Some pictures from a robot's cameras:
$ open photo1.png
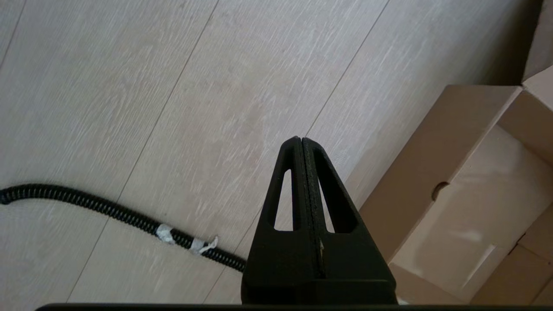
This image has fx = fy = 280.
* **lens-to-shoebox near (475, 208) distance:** 48.7 centimeters
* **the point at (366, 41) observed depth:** 41.2 centimeters
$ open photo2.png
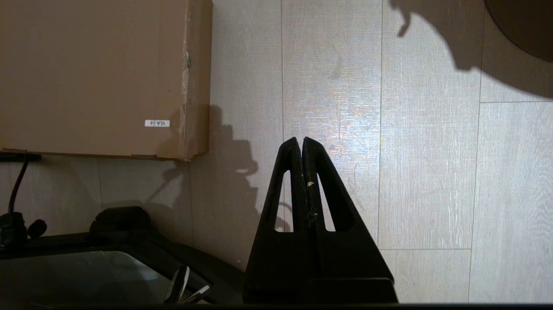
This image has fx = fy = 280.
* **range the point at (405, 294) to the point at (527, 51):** 53.3 centimeters
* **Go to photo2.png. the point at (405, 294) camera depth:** 58.2 centimeters
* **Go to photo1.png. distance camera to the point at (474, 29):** 42.0 centimeters
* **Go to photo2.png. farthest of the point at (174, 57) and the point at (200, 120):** The point at (200, 120)
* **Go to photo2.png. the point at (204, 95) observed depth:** 51.1 centimeters
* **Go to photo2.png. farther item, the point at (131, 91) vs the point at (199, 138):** The point at (199, 138)
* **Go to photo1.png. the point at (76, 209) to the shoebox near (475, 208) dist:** 67.1 centimeters
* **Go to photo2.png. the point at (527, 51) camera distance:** 51.4 centimeters
